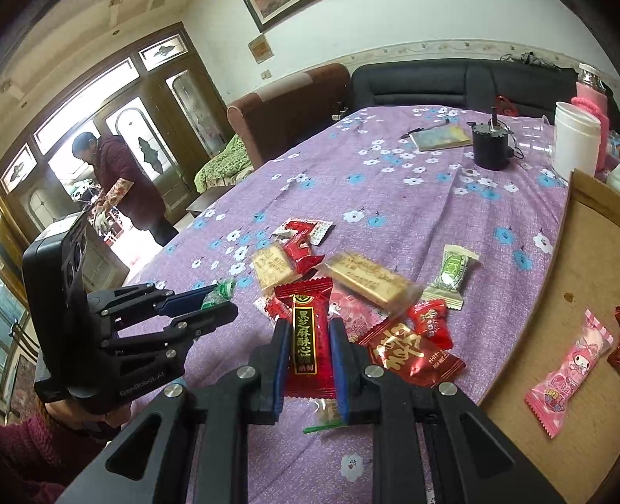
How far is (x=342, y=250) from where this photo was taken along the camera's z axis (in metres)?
0.256

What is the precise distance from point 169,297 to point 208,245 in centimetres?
21.7

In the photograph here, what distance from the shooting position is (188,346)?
0.450ft

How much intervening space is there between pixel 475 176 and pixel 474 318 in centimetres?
21.6

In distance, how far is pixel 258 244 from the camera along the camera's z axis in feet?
1.052

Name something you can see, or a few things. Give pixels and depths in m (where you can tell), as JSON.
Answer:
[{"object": "red sesame candy packet", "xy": [310, 335], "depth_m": 0.113}, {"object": "person", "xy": [123, 186]}, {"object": "pink candy", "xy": [567, 368]}, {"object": "shallow cardboard tray", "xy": [579, 280]}]

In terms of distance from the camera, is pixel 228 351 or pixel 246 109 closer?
pixel 228 351

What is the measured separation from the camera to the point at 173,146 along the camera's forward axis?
2.551m

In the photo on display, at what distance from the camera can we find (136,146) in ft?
7.374

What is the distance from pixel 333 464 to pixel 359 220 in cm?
24.8

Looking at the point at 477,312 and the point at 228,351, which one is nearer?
the point at 477,312

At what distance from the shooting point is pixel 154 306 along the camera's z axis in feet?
0.554

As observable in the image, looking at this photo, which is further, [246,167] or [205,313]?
[246,167]

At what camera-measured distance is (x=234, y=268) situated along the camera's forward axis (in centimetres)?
30.1

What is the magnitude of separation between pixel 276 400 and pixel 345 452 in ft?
0.334

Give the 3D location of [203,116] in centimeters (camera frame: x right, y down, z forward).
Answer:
(-145.3, -186.4, 270.3)

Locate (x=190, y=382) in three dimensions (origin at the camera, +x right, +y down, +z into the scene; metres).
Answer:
(-0.120, 0.130, 0.196)

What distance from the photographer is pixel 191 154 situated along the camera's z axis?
2.755 metres
